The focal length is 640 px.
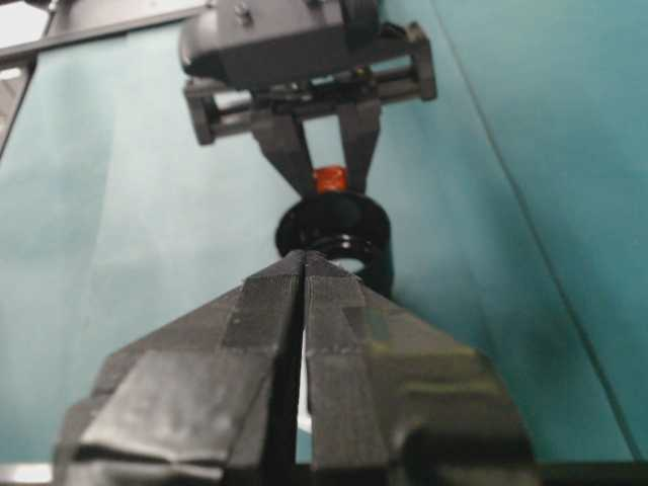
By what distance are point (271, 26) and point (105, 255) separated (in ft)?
0.983

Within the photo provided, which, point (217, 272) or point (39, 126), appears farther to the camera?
point (39, 126)

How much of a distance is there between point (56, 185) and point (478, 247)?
39.6cm

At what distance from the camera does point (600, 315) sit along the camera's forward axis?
0.407m

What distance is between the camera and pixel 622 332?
396 mm

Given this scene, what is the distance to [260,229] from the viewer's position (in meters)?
0.510

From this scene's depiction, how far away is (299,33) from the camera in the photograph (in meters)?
0.282

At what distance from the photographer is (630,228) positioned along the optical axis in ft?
1.486

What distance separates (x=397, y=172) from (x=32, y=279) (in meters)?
0.312

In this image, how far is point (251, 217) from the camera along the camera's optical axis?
521mm

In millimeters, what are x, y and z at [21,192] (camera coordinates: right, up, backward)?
(-298, 76, -595)

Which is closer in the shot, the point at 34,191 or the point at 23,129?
the point at 34,191

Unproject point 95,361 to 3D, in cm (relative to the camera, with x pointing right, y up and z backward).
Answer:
(-17.0, -6.3, -44.5)

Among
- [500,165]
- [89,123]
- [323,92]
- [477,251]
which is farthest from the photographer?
[89,123]

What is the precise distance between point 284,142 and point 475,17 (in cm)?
41.2

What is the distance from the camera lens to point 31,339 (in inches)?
18.45

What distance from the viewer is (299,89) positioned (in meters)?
0.362
